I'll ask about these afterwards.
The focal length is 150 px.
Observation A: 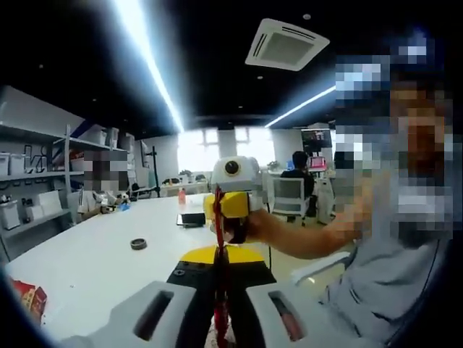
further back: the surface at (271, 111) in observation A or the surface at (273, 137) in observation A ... surface at (273, 137) in observation A
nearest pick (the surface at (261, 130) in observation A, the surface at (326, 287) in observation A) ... surface at (326, 287) in observation A
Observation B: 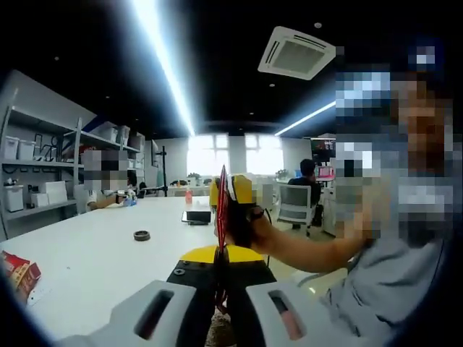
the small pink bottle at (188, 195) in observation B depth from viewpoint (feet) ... 4.7
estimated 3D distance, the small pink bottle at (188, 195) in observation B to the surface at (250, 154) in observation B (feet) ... 14.2
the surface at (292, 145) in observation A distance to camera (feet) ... 18.7
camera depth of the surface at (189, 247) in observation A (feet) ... 1.9
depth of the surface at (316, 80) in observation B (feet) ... 6.8
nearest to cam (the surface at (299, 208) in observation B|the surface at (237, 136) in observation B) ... surface at (299, 208) in observation B
